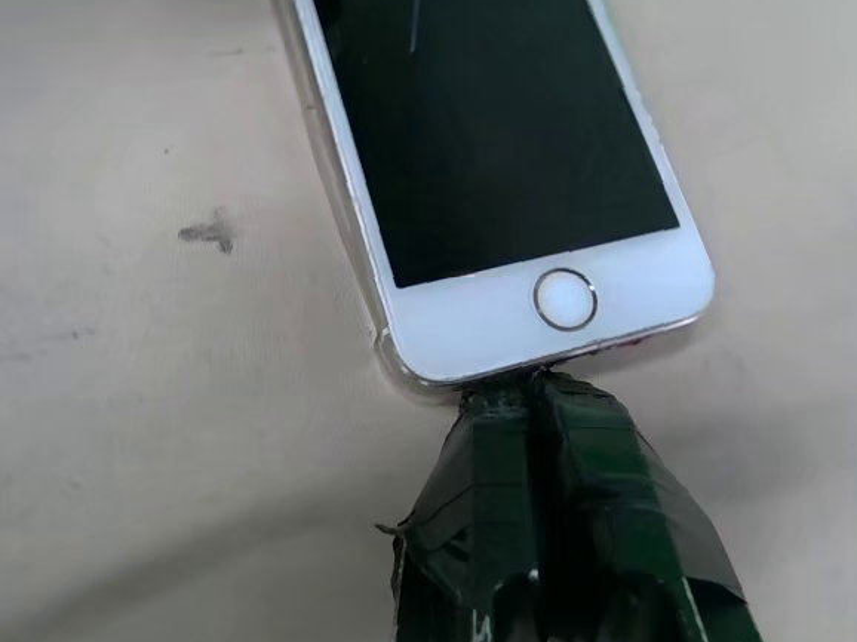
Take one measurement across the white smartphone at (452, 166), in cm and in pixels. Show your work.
Real size ~ 5.6 cm
Edge pixels: (334, 202), (644, 109)
Apparent size = sqrt((644 - 334)**2 + (202 - 109)**2) = 324 px
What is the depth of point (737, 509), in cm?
9.7
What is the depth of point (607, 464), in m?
0.066
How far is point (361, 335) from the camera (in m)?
0.089
